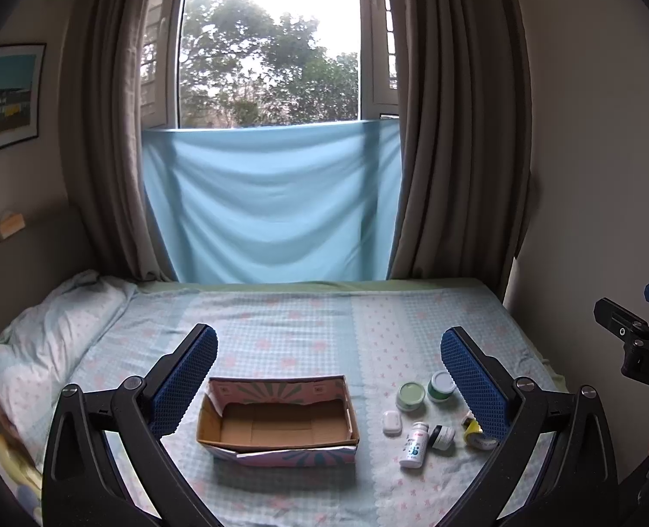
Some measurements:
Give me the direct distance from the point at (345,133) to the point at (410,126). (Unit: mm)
191 mm.
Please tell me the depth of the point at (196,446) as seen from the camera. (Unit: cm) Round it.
31 cm.
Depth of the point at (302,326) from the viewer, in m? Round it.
0.57 m.
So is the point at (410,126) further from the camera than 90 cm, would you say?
No.
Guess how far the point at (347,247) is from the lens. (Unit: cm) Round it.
78 cm.
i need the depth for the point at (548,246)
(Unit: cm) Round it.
56 cm.
